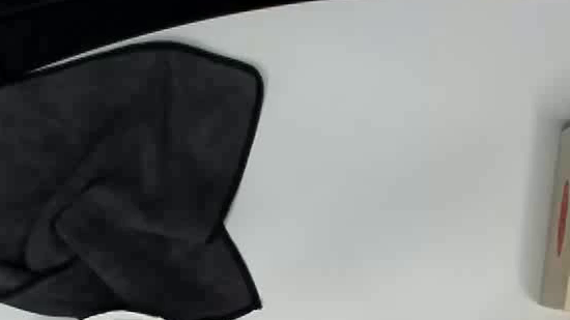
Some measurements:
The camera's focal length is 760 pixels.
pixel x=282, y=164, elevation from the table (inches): 0.0
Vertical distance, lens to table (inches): 23.8
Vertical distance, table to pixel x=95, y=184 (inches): 1.5
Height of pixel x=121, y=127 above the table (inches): 1.1
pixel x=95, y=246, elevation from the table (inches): 1.3
